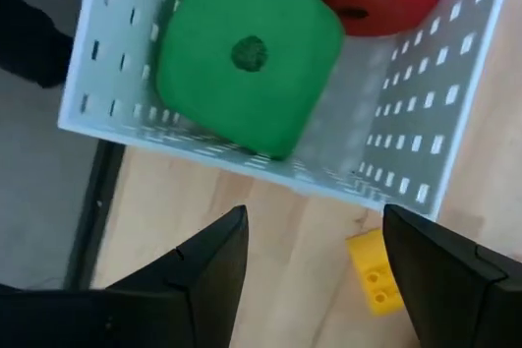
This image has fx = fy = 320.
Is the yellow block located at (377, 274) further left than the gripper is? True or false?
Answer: False.
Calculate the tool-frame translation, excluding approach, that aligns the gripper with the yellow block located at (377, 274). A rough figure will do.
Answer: Right 5 cm / down 9 cm.
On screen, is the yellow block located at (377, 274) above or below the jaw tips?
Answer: Below.
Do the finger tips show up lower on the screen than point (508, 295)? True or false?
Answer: False.
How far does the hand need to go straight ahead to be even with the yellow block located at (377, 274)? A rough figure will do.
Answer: ~9 cm.
